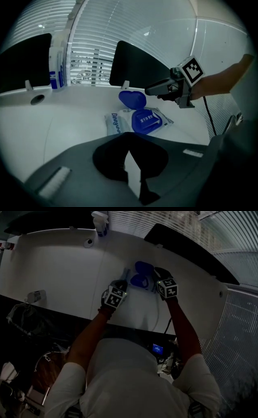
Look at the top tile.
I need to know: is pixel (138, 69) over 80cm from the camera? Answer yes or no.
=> no
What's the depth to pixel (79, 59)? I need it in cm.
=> roughly 20.8cm
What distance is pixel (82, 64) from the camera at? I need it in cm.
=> roughly 22.8cm
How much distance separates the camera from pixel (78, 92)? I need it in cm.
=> roughly 22.3cm
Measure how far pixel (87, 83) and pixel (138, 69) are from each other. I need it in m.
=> roughly 0.304m
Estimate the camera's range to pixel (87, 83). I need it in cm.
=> roughly 28.7cm
